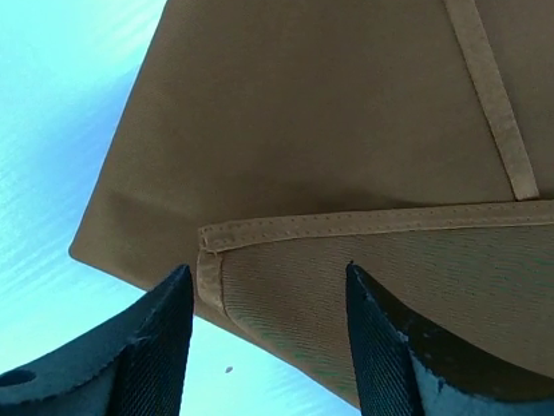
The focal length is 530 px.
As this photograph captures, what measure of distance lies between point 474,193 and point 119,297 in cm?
14.0

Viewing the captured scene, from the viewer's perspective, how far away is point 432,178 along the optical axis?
17.9 cm

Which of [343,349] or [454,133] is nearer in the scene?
[454,133]

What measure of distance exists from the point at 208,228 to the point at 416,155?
3.08 inches

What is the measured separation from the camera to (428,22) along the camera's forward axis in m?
0.17

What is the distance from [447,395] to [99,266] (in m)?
0.17

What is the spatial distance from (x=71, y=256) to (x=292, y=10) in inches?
4.93

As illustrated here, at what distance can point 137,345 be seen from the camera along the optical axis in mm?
90

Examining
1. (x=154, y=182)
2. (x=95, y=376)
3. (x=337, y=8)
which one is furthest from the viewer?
(x=154, y=182)

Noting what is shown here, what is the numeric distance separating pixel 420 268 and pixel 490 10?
0.09m

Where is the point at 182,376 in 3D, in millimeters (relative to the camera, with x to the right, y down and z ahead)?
(-23, 42, 131)

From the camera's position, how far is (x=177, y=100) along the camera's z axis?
18.2cm

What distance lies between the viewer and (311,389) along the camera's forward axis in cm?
20.9

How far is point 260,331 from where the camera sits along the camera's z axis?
199 mm

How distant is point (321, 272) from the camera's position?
192 millimetres

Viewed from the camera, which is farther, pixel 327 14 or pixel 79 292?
pixel 79 292

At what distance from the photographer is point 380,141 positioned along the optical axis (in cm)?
17.8

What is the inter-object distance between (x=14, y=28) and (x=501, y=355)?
0.701 ft

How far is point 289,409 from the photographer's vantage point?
0.698 feet

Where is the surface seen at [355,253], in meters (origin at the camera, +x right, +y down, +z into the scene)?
(0.028, 0.016, 0.190)

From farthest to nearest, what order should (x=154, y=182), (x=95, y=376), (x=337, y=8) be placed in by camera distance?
(x=154, y=182) → (x=337, y=8) → (x=95, y=376)

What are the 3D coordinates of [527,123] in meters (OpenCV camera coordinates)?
(0.082, -0.028, 0.170)

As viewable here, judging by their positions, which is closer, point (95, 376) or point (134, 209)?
point (95, 376)
